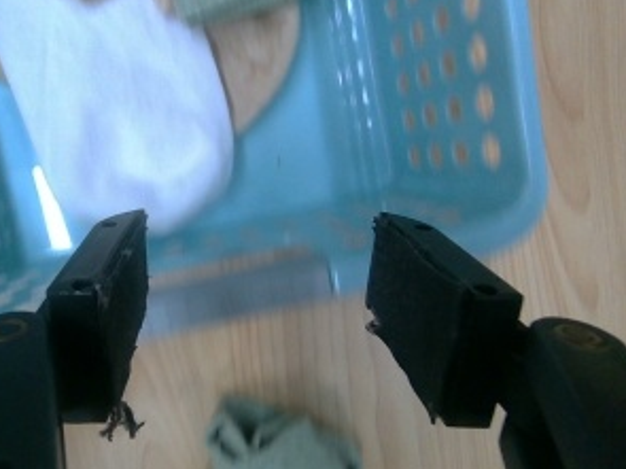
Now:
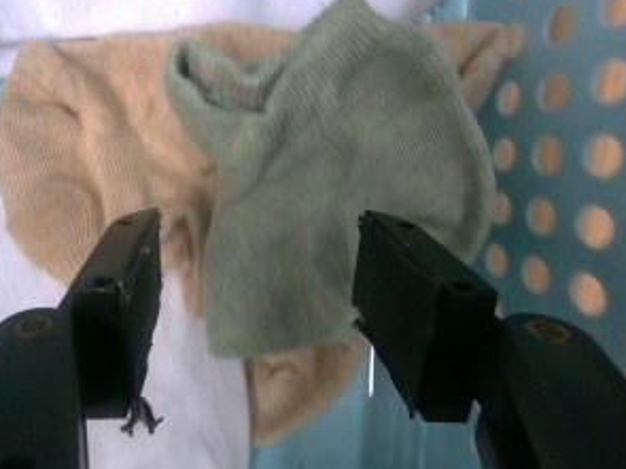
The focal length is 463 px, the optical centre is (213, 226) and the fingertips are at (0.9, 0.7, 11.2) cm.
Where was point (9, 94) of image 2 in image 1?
out of view
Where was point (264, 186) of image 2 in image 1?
out of view
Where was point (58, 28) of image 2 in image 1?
out of view
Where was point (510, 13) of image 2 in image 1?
out of view
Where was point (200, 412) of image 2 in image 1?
[186, 96]
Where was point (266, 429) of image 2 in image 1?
[241, 106]
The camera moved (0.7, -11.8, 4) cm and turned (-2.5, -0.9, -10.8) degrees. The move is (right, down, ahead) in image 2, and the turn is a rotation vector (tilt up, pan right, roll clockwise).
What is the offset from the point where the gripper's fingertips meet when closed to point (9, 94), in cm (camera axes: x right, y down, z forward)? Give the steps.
In image 1: out of view, so can't triangulate
Depth ≈ 13.3 cm
Right of the camera = (x - centre x) × depth / focal length = (9 - 213) × 13.3 / 463 = -5.9 cm
Down from the camera = (y - centre y) × depth / focal length = (94 - 226) × 13.3 / 463 = -3.8 cm
Offset = (right, down, depth) - fingertips = (-5.9, -3.8, 13.3) - (0.9, 0.7, 11.2) = (-6.8, -4.5, 2.1) cm
If I closed now, would that point be between the fingertips? no
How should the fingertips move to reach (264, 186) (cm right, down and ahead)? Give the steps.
In image 1: out of view, so can't triangulate
Depth ≈ 11.9 cm
Right of the camera = (x - centre x) × depth / focal length = (264 - 213) × 11.9 / 463 = 1.3 cm
Down from the camera = (y - centre y) × depth / focal length = (186 - 226) × 11.9 / 463 = -1.0 cm
Offset = (right, down, depth) - fingertips = (1.3, -1.0, 11.9) - (0.9, 0.7, 11.2) = (0.4, -1.7, 0.7) cm
If I closed now, would that point be between the fingertips? maybe
